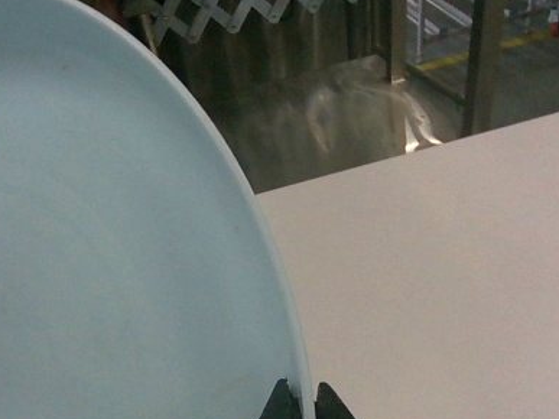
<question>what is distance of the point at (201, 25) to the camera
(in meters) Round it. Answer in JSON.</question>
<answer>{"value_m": 1.54}</answer>
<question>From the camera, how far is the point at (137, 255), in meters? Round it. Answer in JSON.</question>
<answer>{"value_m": 0.12}</answer>
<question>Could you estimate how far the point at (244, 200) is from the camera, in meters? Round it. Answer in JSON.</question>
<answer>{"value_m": 0.09}</answer>
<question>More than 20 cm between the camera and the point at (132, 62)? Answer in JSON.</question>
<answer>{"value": false}</answer>
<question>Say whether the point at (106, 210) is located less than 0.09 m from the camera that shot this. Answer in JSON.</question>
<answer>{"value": false}</answer>
